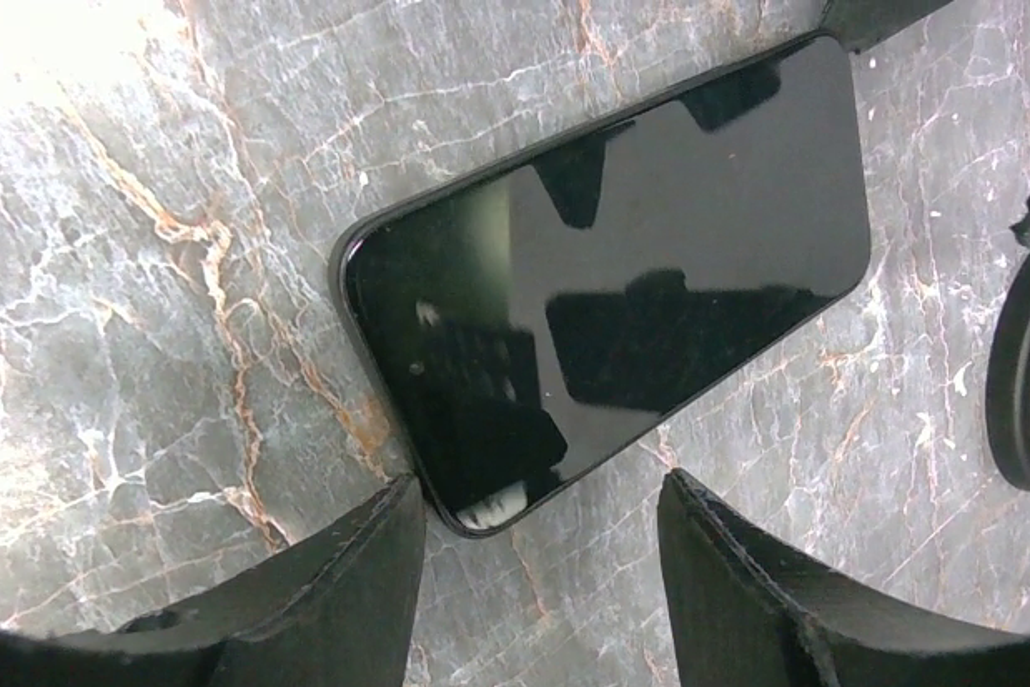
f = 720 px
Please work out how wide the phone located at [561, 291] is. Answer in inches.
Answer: ~2.8 in
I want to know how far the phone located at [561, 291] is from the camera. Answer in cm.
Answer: ~15.5 cm
